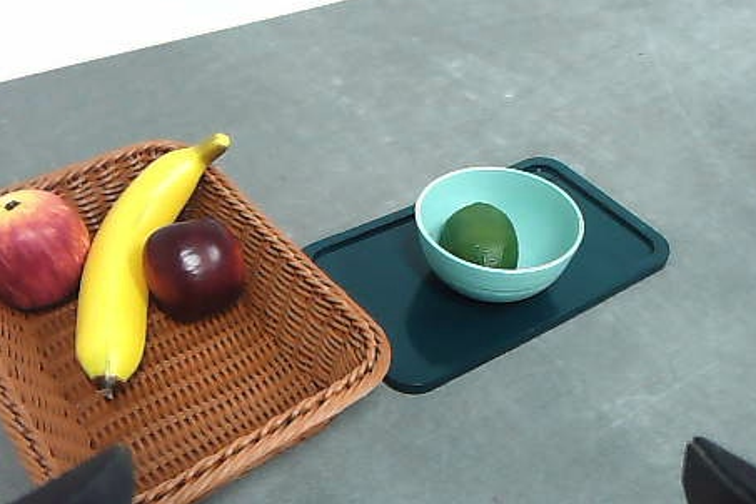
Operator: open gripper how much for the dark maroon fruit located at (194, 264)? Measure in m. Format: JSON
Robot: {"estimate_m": 0.062}
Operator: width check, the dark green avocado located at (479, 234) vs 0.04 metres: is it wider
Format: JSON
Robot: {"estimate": true}
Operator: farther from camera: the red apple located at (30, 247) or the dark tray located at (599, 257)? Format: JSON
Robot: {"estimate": "dark tray"}
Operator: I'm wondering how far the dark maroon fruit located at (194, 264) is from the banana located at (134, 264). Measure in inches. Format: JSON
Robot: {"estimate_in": 1.9}
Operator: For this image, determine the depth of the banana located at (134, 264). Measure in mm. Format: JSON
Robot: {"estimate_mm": 498}
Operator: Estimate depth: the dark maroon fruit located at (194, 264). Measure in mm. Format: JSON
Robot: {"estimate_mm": 481}
